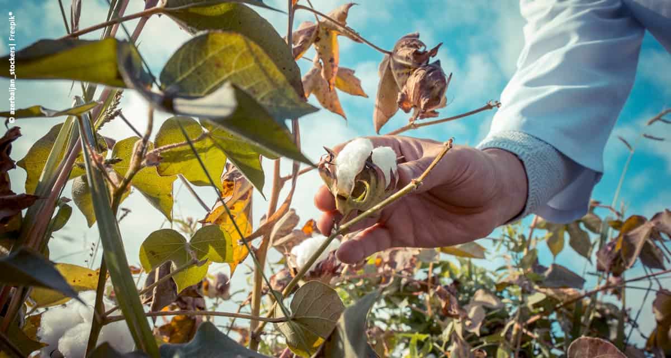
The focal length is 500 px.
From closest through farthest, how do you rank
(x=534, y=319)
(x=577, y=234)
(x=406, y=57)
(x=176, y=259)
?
(x=176, y=259), (x=406, y=57), (x=534, y=319), (x=577, y=234)

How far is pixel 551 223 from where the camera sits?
1.12 m

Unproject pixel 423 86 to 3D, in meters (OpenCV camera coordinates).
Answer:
(0.08, -0.08, 0.45)

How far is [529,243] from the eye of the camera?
103 centimetres

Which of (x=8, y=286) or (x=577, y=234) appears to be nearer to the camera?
(x=8, y=286)

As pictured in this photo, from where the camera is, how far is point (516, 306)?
3.23ft

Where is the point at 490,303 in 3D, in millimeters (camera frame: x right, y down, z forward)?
(271, 217, 875)

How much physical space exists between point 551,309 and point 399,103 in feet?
2.28

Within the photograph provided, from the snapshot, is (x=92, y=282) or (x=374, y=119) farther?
(x=374, y=119)

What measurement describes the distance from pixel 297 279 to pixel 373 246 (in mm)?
260

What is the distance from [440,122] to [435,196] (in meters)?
0.21

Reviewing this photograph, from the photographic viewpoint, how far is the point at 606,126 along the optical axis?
97cm

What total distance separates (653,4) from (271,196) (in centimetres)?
87

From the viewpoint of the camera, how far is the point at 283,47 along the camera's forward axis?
9.2 inches

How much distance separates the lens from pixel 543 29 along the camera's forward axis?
1.00 metres

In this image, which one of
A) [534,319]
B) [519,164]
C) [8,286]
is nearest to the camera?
[8,286]

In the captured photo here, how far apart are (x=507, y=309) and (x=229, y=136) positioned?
0.97 m

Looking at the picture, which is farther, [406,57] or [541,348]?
[541,348]

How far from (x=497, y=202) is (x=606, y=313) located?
534 mm

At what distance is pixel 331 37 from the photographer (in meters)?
0.52

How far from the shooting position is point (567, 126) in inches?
35.4

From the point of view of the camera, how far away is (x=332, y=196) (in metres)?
0.44

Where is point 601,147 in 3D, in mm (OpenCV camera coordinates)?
(515, -61, 971)
